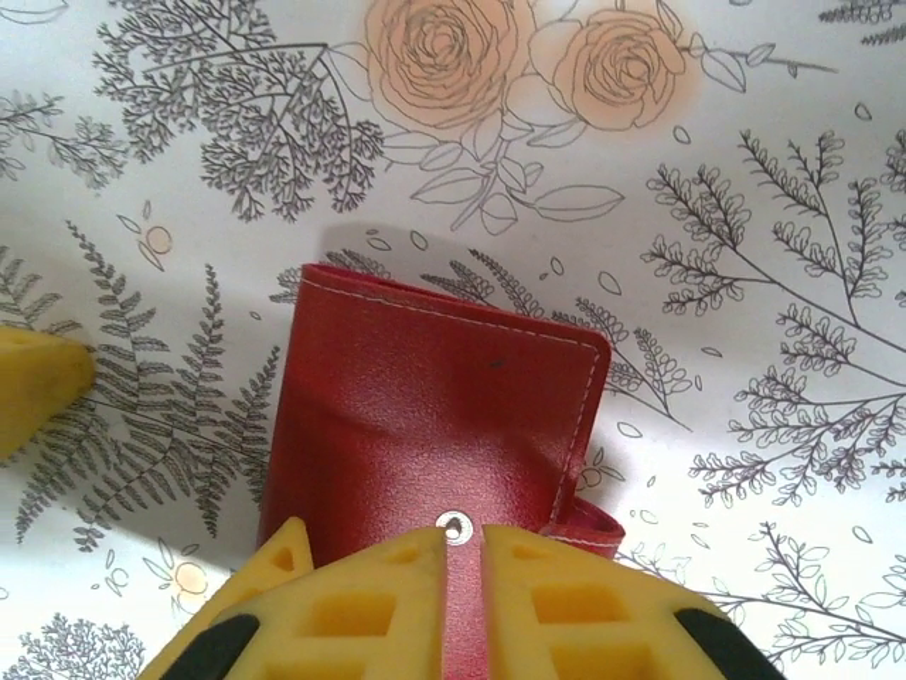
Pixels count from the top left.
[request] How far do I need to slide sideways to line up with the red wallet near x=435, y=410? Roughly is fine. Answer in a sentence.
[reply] Compared with the fingertips, the red wallet near x=435, y=410 sits off to the side by 6 mm left.
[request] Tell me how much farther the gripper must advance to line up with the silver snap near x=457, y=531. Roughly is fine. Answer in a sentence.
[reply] The approach depth from the fingertips to the silver snap near x=457, y=531 is about 28 mm.
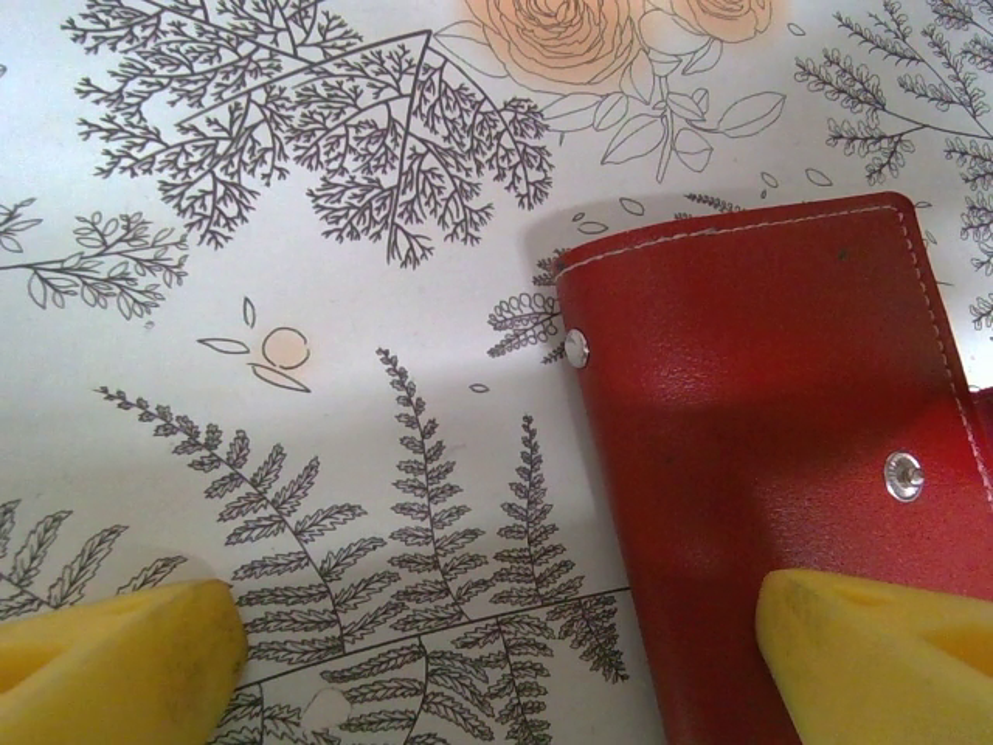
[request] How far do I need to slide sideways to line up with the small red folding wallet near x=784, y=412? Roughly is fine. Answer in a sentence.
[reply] Compared with the fingertips, the small red folding wallet near x=784, y=412 sits off to the side by 45 mm right.
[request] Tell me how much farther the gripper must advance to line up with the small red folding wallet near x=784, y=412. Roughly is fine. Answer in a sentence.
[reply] The approach depth from the fingertips to the small red folding wallet near x=784, y=412 is about 18 mm.
